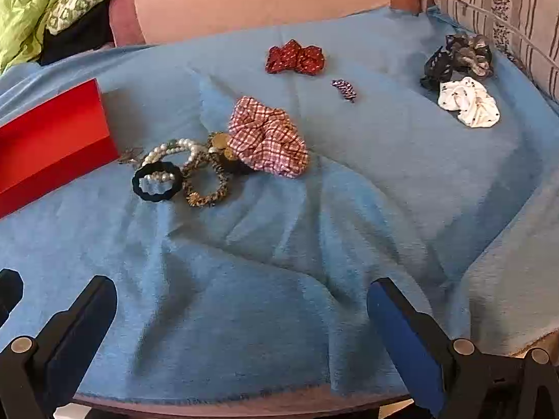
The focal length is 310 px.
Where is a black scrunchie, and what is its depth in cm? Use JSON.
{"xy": [158, 166], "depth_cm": 33.1}
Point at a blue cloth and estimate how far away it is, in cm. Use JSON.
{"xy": [285, 274], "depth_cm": 22.8}
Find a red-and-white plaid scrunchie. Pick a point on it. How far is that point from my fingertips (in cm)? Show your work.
Where the fingertips would meet: pixel (244, 275), depth ≈ 12.9 cm
Red-and-white plaid scrunchie: pixel (265, 140), depth ≈ 29.1 cm
Forward = object depth - fingertip depth = 29.1 - 12.9 = 16.2 cm
Right of the fingertips ≈ 2.2 cm
Down from the fingertips ≈ -8.2 cm
Total distance = sqrt(forward^2 + right^2 + down^2) = sqrt(16.2^2 + 2.2^2 + (-8.2)^2) = 18.3 cm
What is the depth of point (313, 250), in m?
0.242
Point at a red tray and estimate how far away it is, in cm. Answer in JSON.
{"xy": [56, 143], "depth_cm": 43.4}
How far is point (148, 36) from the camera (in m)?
0.700
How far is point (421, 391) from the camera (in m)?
0.062
